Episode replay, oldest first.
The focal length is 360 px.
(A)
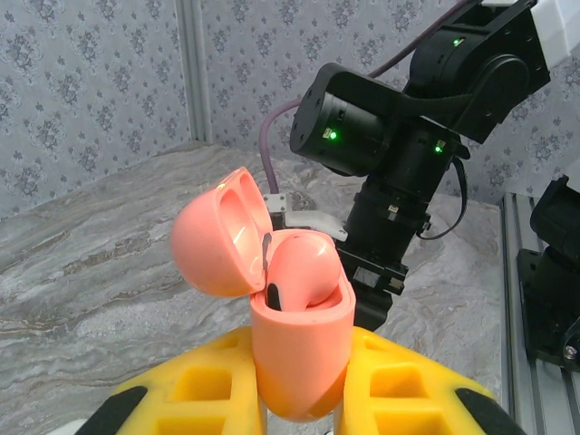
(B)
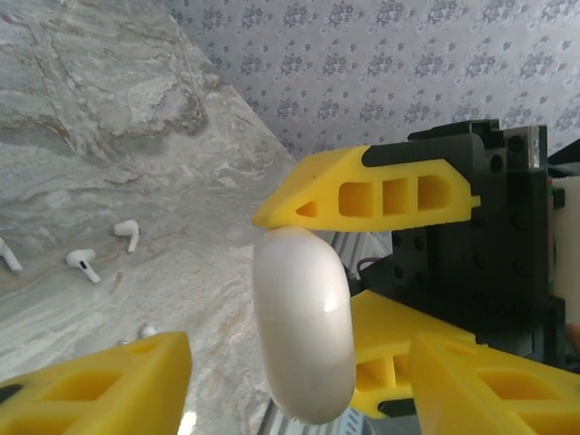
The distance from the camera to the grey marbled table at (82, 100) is 400 mm.
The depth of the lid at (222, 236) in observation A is 70 mm.
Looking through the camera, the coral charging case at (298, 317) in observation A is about 69 mm away.
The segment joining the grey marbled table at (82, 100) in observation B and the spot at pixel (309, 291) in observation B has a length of 427 mm.
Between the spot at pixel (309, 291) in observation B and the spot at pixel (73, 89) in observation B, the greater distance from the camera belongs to the spot at pixel (73, 89) in observation B.
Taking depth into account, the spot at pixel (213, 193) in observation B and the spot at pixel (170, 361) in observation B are 415 mm apart.
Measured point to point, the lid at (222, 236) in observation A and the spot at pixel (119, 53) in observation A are 775 mm apart.
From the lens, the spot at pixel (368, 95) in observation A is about 245 mm away.
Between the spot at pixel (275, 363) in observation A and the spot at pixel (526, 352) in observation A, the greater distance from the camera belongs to the spot at pixel (526, 352) in observation A.
